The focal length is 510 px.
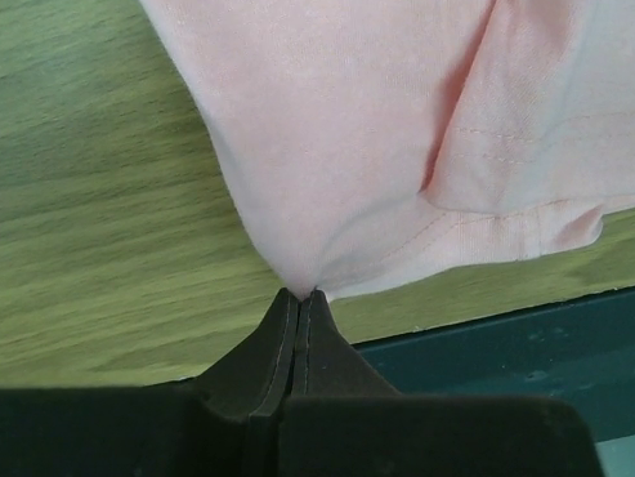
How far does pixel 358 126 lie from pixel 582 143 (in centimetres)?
6.4

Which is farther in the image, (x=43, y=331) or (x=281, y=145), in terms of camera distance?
(x=43, y=331)

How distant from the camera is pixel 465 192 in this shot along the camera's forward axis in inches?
5.51

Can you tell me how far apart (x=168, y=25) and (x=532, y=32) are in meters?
0.084

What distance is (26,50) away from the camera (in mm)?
120

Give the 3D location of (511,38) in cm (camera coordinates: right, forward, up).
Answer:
(4.6, 11.7, 4.7)

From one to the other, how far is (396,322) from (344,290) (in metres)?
0.049

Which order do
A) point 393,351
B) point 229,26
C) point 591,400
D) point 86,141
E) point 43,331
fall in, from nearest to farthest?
point 229,26 → point 86,141 → point 43,331 → point 393,351 → point 591,400

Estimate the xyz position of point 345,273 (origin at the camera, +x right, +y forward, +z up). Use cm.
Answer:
(0.9, 15.4, -1.1)

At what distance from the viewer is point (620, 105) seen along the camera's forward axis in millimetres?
136

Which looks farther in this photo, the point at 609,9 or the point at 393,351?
the point at 393,351

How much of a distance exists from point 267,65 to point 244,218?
0.044 meters

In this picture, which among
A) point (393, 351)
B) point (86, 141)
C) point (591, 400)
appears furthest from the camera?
point (591, 400)

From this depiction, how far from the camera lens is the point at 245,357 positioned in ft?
0.306

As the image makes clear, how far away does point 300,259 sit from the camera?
14.3cm

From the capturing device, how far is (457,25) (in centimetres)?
11.9

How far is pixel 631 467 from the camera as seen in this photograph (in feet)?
1.011

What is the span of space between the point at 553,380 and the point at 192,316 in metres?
0.170

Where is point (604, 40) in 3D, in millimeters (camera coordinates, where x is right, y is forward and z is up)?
(70, 121, 48)

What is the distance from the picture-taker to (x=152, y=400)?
0.034 metres

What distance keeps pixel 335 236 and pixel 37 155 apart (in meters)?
0.085

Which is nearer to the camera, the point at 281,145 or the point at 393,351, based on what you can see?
the point at 281,145

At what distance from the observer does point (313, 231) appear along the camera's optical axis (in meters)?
0.141
